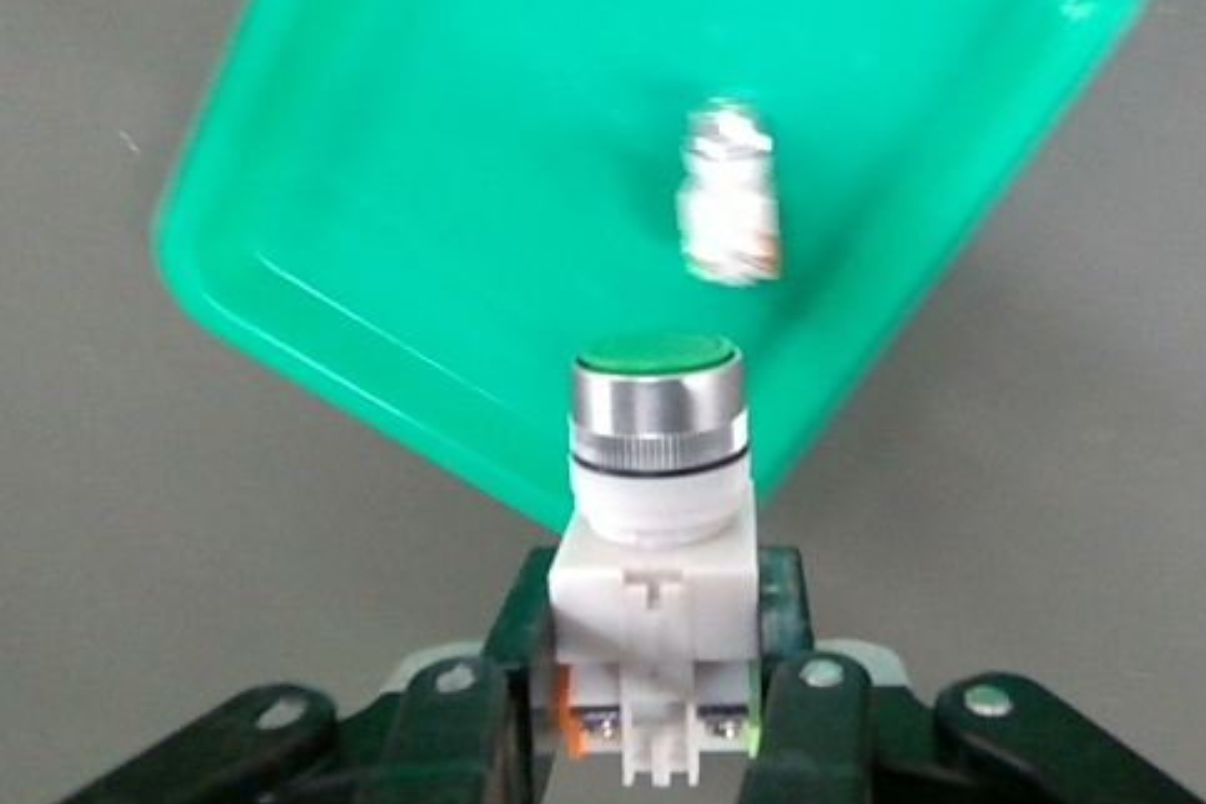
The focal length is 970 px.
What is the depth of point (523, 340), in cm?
41.8
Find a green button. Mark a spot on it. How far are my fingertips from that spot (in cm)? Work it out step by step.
Where the fingertips would meet: pixel (666, 646), depth ≈ 16.4 cm
Green button: pixel (650, 355), depth ≈ 15.0 cm
Ahead = object depth - fingertip depth = 15.0 - 16.4 = -1.4 cm
Right of the fingertips ≈ -0.1 cm
Down from the fingertips ≈ -5.1 cm
Distance = √(ahead² + right² + down²) = √((-1.4)² + (-0.1)² + (-5.1)²) = 5.3 cm
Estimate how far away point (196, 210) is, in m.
0.379
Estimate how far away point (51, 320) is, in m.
0.436
